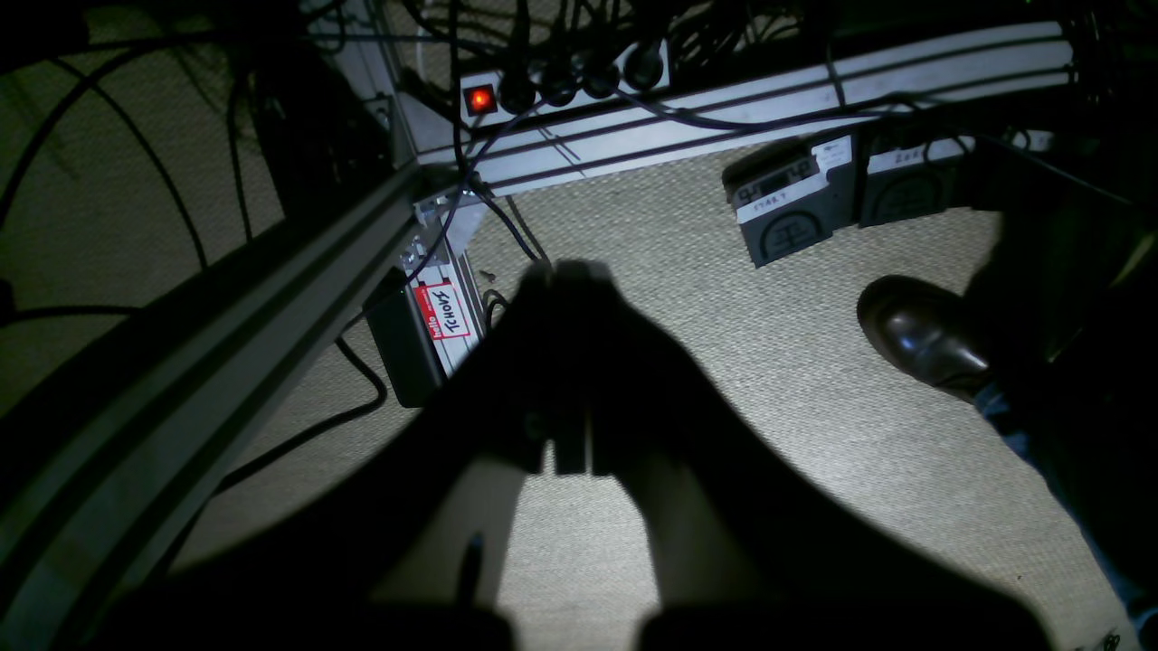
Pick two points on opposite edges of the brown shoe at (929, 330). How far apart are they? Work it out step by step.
True size ≈ 10.8 cm
Endpoints: (908, 373), (948, 292)
Apparent size = √((948 − 908)² + (373 − 292)²) = 90 px
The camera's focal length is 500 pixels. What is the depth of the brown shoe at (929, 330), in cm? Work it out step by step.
Distance = focal length × true size / apparent size = 500 × 10.8 / 90 = 60.0 cm
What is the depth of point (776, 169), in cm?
51.4
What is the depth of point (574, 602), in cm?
101.8
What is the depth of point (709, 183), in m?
0.562
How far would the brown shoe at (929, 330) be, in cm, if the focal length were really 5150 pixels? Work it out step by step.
Distance = focal length × true size / apparent size = 5150 × 10.8 / 90 = 618.0 cm
